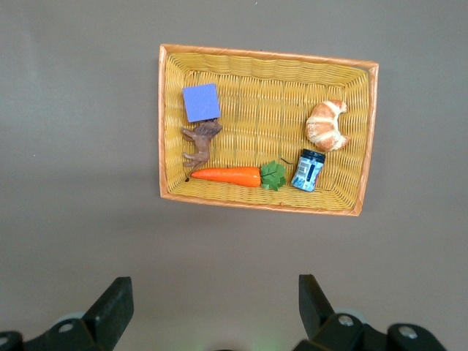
The left/right gap between the gripper fingers and the cube at column 200, row 98 measures 4.9 cm left.
From the fingertips, the distance to the croissant comes to 43.4 cm.
Going by the hand-eye camera, the hand must shift toward the cube at column 200, row 98 up.
